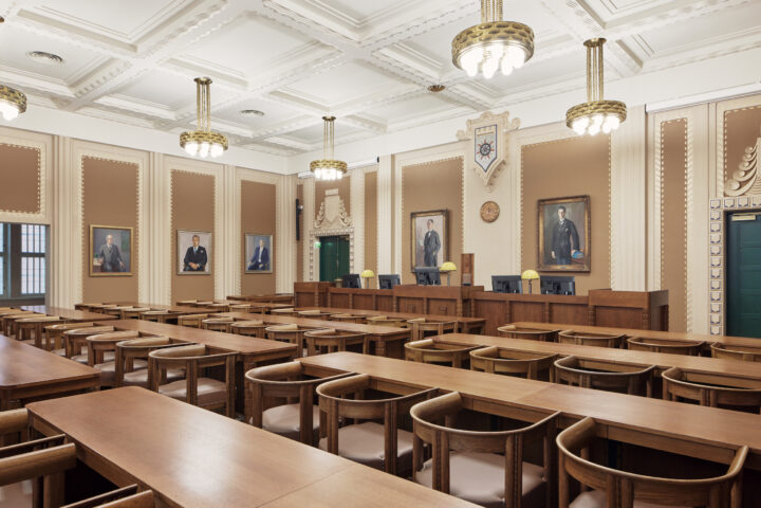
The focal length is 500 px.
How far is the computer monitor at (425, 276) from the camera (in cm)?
769.5
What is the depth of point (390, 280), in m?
8.414
